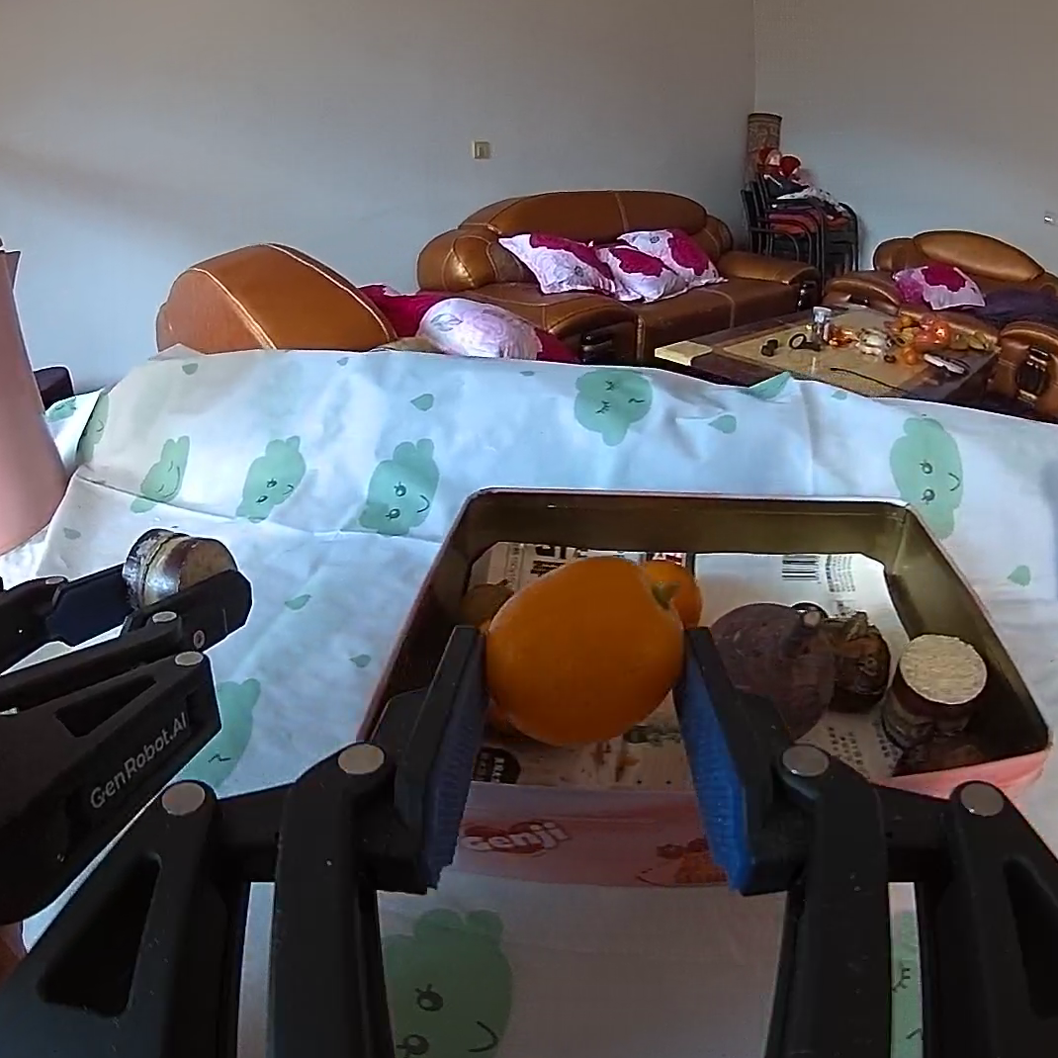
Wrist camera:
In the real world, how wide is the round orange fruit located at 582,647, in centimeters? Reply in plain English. The round orange fruit located at 582,647 measures 3.7cm across.
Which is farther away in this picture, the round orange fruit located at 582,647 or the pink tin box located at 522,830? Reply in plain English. Of the round orange fruit located at 582,647 and the pink tin box located at 522,830, the one farther from the camera is the pink tin box.
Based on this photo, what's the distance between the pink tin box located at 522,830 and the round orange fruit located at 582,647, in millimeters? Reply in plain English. Measured in 3D, the distance from the pink tin box located at 522,830 to the round orange fruit located at 582,647 is 67mm.
